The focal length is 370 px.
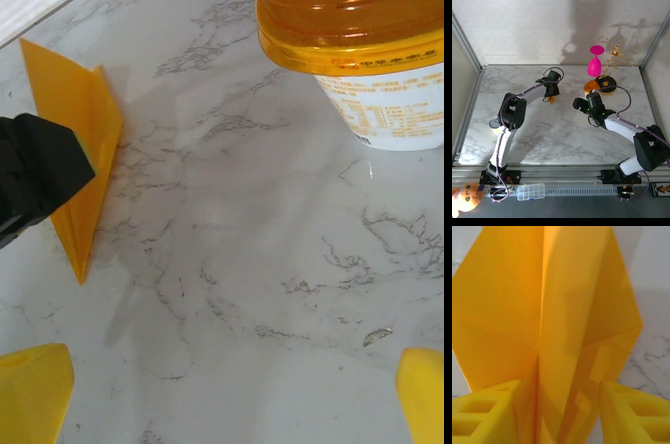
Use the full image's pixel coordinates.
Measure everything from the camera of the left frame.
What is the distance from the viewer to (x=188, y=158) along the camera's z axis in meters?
0.262

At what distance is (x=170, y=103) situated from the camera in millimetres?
290

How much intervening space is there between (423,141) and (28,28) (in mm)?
491

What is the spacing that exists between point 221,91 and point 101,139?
0.383 ft

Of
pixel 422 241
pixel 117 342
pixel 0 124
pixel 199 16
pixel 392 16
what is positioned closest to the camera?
pixel 392 16

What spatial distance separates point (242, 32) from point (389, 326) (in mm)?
227

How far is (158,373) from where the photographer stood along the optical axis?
0.733ft

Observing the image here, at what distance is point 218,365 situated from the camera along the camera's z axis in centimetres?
20.5

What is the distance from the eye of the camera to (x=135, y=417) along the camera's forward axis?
0.222 metres

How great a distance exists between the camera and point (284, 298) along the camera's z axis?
0.198 metres

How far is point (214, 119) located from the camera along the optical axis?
0.858ft

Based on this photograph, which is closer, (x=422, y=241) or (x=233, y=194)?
(x=422, y=241)

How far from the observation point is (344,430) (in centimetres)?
16.5

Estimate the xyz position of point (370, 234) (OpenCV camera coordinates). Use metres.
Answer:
(0.076, 0.006, 0.185)

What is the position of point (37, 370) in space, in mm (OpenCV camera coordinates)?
(-41, 33, 80)

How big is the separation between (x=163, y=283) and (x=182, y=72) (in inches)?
6.64

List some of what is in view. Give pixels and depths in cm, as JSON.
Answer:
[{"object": "orange lid", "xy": [401, 66], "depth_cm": 10.7}]

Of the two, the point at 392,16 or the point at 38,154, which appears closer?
the point at 392,16
